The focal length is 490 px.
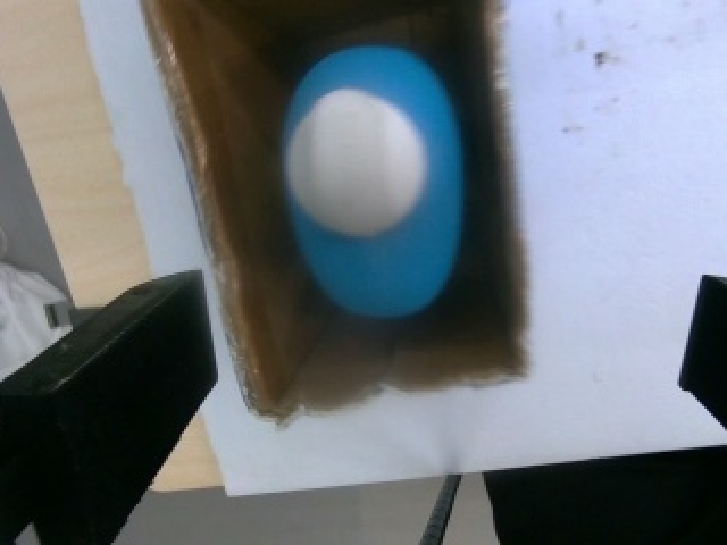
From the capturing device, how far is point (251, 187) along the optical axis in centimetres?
18.6

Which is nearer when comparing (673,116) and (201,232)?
(673,116)

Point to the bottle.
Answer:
(389, 244)

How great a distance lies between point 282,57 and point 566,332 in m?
0.235

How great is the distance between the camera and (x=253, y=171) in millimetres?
192

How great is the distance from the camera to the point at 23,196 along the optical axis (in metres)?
1.118

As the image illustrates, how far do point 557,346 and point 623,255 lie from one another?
0.233 ft

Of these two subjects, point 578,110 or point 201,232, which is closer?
point 578,110

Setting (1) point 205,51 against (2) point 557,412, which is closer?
(1) point 205,51

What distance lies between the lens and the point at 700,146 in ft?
0.901

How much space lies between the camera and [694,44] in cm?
26.3

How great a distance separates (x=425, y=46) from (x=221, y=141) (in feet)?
0.538

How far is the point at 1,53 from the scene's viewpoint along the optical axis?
33.9cm

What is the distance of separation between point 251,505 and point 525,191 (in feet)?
3.650

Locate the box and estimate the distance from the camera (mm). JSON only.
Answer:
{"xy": [239, 228], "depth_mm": 172}

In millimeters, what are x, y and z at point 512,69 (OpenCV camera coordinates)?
(87, -119, 281)

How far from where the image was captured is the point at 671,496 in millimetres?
459

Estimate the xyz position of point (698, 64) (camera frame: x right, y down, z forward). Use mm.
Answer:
(190, -118, 265)

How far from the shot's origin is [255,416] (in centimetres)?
36.0
